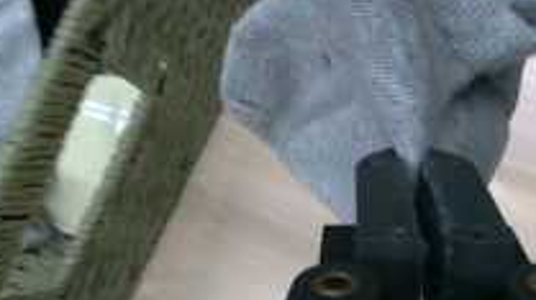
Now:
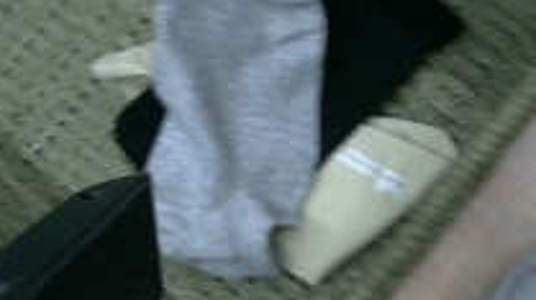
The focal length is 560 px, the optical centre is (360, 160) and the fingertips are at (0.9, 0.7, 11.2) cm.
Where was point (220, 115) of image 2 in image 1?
out of view
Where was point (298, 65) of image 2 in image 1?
[10, 33]
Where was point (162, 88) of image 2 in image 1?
out of view
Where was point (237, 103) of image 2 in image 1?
out of view
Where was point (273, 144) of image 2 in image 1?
out of view
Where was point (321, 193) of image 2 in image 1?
[69, 150]
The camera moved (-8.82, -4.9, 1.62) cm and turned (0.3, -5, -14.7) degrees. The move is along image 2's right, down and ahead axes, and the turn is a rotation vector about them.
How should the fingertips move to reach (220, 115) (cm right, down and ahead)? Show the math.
Match in image 1: out of view, so can't triangulate
Depth ≈ 22.3 cm
Right of the camera = (x - centre x) * depth / focal length = (220 - 360) * 22.3 / 560 = -5.6 cm
Down from the camera = (y - centre y) * depth / focal length = (115 - 160) * 22.3 / 560 = -1.8 cm
From the fingertips = (right, down, depth) - fingertips = (-5.6, -1.8, 22.3) - (0.9, 0.7, 11.2) = (-6.5, -2.5, 11.1) cm
Between the fingers? no
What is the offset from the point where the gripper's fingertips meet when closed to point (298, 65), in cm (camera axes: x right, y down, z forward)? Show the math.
Match in image 1: (10, 33)
Lens distortion: small
Without the rotation = (10, 33) rotated by (-0.3, 5, 14.7) degrees = (115, -33)
Disparity in x = 115 - 298 = -183 px
Pixels from centre = 115 - 360 = -245 px
Depth = (focal length * move right - pixels from centre * move ahead) / disparity = (560 * (-8.82) - (-245) * 1.62) / (-183) = (-4939.2 - (-396.9)) / (-183) = -4542.3 / (-183) = 24.8 cm
Right of the camera = (x - centre x) * depth / focal length = (298 - 360) * 24.8 / 560 = -2.7 cm
Down from the camera = (y - centre y) * depth / focal length = (65 - 160) * 24.8 / 560 = -4.2 cm
From the fingertips = (right, down, depth) - fingertips = (-2.7, -4.2, 24.8) - (0.9, 0.7, 11.2) = (-3.6, -4.9, 13.6) cm
Between the fingers? no
